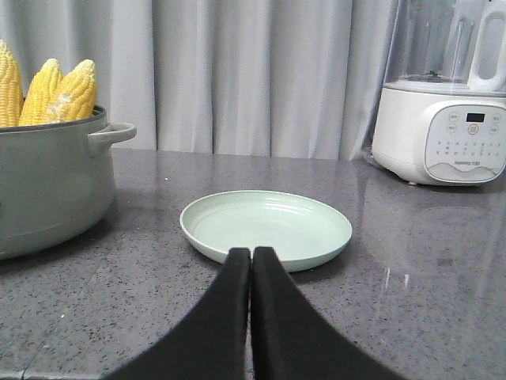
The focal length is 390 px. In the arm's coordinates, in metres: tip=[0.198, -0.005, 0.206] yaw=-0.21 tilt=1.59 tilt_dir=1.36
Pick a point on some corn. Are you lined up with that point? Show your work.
Corn: at (58, 91)
Spot straight below the gripper: below the picture
Offset right in the picture ~ -0.218 m
Offset up in the picture ~ 0.351 m
Picture right, in the arm's axes = (cos(yaw), sin(yaw)) = (cos(-0.21), sin(-0.21)) = (0.978, -0.208)
Picture up, in the arm's axes = (-sin(yaw), cos(yaw)) = (0.208, 0.978)
Move = offset right * picture right + offset up * picture up = -0.218 * (0.978, -0.208) + 0.351 * (0.208, 0.978) = (-0.140, 0.389) m
Target = tip + move = (0.198, -0.005) + (-0.140, 0.389) = (0.058, 0.384) m
Length of the move = sqrt((-0.140)**2 + 0.389**2) = 0.413 m
Lined up (within 0.02 m)? 0.413 >= 0.02, so no
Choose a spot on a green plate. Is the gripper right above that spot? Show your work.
Green plate: at (269, 222)
Spot straight below the gripper: below the picture
Offset right in the picture ~ 0.030 m
Offset up in the picture ~ 0.344 m
Picture right, in the arm's axes = (cos(yaw), sin(yaw)) = (cos(-0.21), sin(-0.21)) = (0.978, -0.208)
Picture up, in the arm's axes = (-sin(yaw), cos(yaw)) = (0.208, 0.978)
Move = offset right * picture right + offset up * picture up = 0.030 * (0.978, -0.208) + 0.344 * (0.208, 0.978) = (0.101, 0.330) m
Target = tip + move = (0.198, -0.005) + (0.101, 0.330) = (0.299, 0.325) m
Length of the move = sqrt(0.101**2 + 0.330**2) = 0.345 m
Lined up (within 0.02 m)? 0.345 >= 0.02, so no
